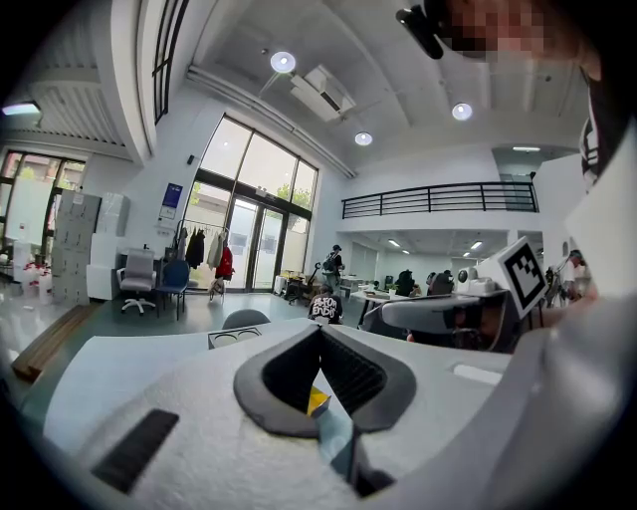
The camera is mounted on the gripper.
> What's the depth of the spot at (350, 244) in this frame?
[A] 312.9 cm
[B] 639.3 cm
B
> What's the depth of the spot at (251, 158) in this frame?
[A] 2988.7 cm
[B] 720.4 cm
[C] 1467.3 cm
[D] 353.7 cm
D
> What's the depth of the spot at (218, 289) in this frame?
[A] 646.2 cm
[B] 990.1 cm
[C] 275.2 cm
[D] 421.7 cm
C
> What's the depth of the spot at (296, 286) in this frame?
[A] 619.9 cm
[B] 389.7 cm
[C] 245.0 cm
B
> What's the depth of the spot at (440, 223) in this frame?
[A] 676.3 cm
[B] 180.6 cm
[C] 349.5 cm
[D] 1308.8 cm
C
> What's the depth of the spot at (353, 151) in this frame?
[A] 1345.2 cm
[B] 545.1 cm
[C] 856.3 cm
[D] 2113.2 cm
B
